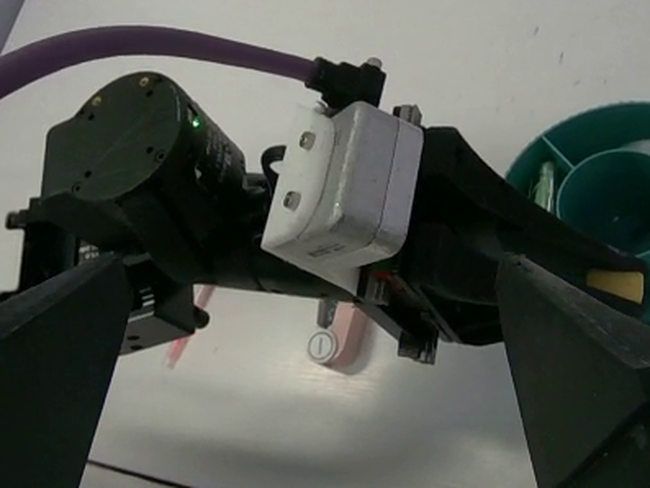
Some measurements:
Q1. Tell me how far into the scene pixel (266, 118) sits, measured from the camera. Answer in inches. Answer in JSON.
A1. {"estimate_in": 25.2}

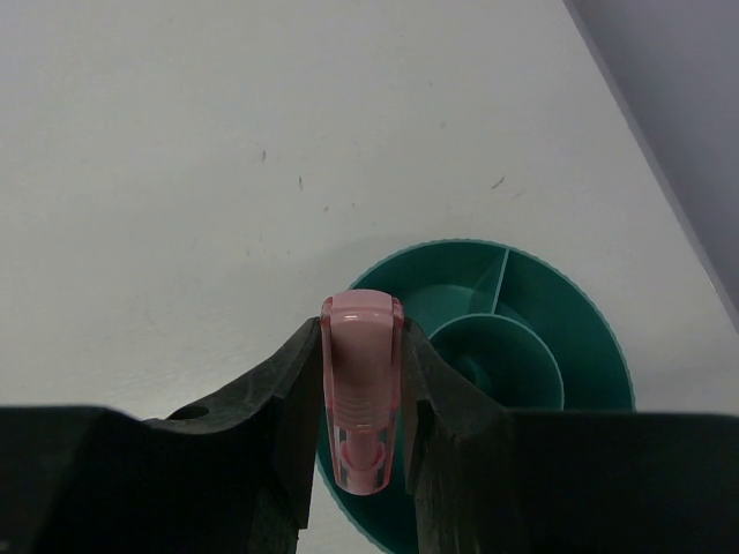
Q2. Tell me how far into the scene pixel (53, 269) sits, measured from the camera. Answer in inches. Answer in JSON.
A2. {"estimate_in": 12.1}

